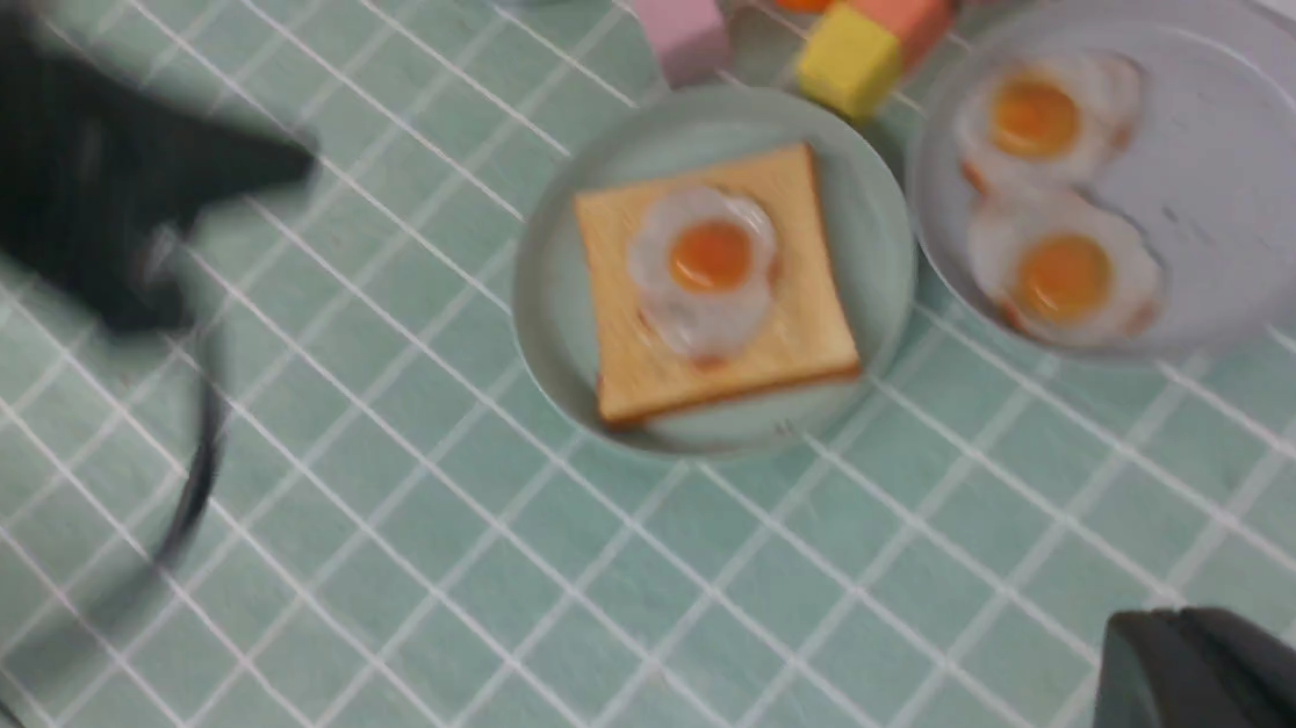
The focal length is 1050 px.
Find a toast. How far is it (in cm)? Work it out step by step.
Position in the image: (657, 384)
Opposite edges: (595, 313), (829, 260)
Size in the image = sqrt((829 - 595)^2 + (313 - 260)^2) = 240 px
Actual size ≈ 10.9 cm
Distance from the camera = focal length * actual size / size in the image = 1050 * 10.9 / 240 = 47.7 cm
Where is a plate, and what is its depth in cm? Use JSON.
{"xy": [710, 125], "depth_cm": 51.0}
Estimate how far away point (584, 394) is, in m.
0.487
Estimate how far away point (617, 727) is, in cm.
44.9
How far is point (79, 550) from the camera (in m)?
0.509
